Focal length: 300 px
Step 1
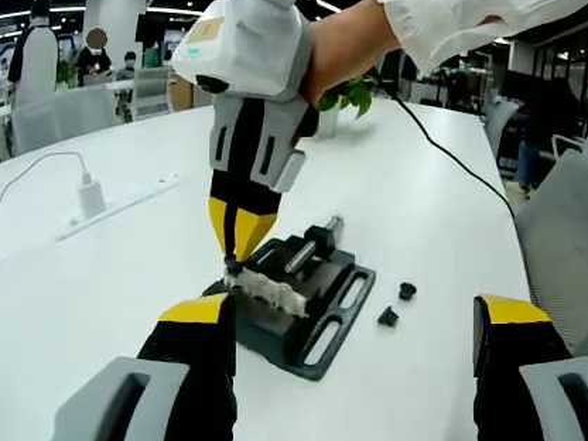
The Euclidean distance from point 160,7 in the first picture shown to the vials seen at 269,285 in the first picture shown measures 679.3 centimeters.
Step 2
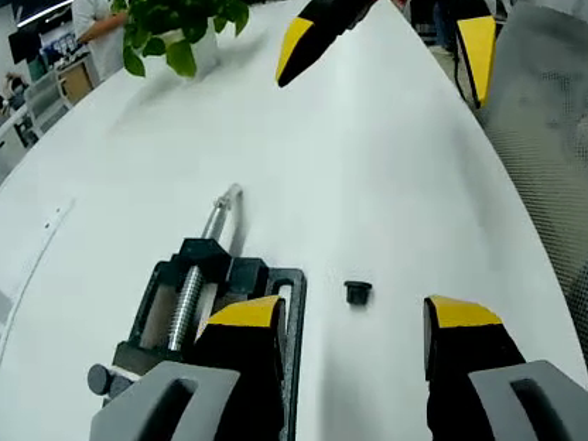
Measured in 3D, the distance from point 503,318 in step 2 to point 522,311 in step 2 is 1.5 centimeters.
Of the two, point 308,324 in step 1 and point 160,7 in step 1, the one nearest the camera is point 308,324 in step 1.
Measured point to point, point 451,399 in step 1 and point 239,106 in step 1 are 27.8 centimeters apart.
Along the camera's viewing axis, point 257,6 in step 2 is 150.6 centimeters out.
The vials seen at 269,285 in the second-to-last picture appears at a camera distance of 24.1 centimeters.
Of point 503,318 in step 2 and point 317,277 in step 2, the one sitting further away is point 317,277 in step 2.
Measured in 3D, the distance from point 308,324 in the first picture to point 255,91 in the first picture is 18.5 centimeters.
